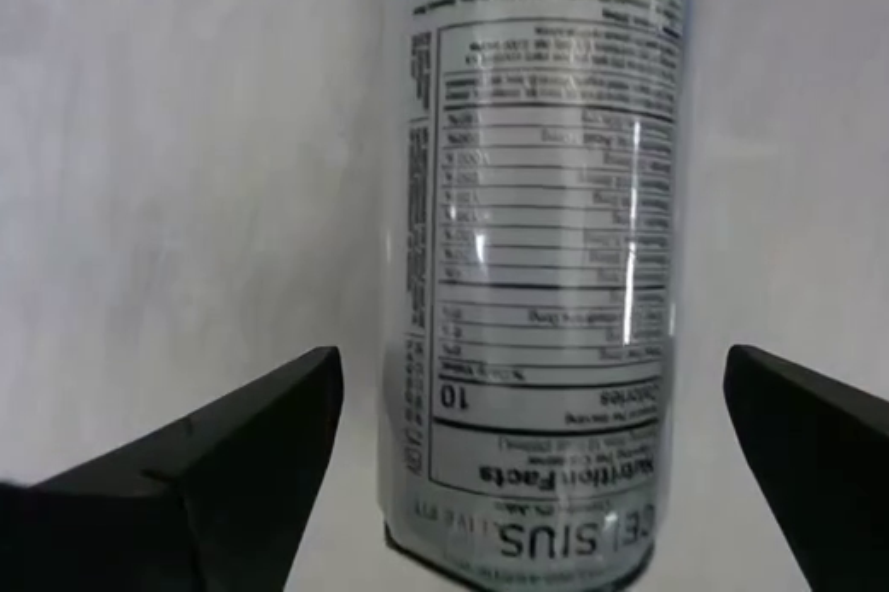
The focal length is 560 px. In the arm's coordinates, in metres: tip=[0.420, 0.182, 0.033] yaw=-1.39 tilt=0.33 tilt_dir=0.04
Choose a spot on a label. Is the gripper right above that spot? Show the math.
Label: at (536, 270)
Going straight down, the gripper lands at: (542, 380)
Offset right in the image ≈ -0.005 m
Offset up in the image ≈ 0.022 m
Image right, in the arm's axes = (cos(yaw), sin(yaw)) = (cos(-1.39), sin(-1.39)) = (0.180, -0.984)
Image up, in the arm's axes = (-sin(yaw), cos(yaw)) = (0.984, 0.180)
Move = offset right × image right + offset up × image up = -0.005 × (0.180, -0.984) + 0.022 × (0.984, 0.180) = (0.021, 0.009) m
Target = tip + move = (0.420, 0.182) + (0.021, 0.009) = (0.441, 0.191) m
Distance to move = √(0.021² + 0.009²) = 0.023 m
Lined up (within 0.02 m)? 0.023 ≥ 0.02, so no
